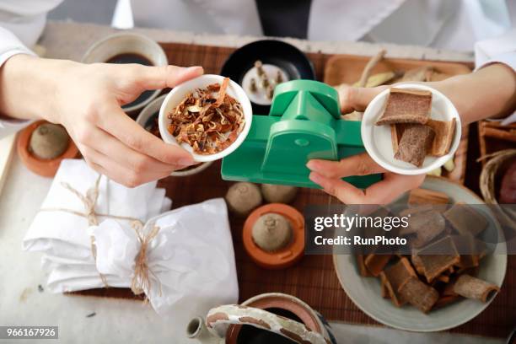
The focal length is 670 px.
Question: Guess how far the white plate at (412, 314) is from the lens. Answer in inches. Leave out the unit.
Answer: 26.8

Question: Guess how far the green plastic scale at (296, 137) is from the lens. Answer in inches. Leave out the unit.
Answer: 22.7

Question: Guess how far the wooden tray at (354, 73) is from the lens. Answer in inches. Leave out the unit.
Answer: 31.8

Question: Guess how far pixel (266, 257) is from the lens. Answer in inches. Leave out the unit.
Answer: 28.8

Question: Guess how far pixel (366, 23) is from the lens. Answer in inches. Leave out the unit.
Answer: 32.9

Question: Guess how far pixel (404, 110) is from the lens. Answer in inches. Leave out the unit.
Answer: 22.9

